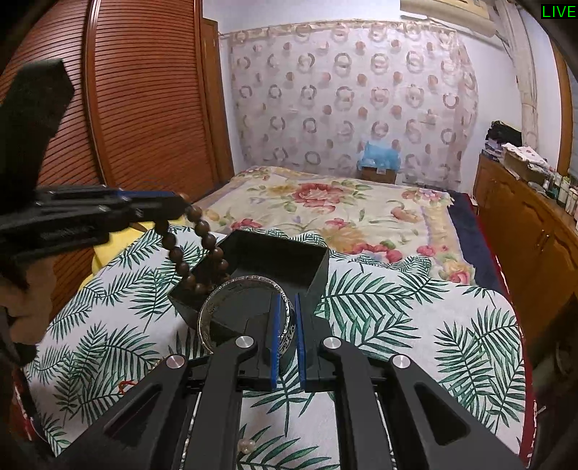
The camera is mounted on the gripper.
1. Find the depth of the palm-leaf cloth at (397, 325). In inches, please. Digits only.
8
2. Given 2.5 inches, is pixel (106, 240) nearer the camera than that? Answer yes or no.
No
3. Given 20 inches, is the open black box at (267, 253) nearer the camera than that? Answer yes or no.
Yes
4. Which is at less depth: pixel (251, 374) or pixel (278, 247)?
pixel (251, 374)
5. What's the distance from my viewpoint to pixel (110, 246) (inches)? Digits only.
20
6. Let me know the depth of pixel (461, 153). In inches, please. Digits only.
54
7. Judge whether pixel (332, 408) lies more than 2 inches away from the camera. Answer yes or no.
Yes
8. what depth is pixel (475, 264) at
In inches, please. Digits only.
24
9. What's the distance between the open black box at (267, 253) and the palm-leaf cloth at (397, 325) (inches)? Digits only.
7
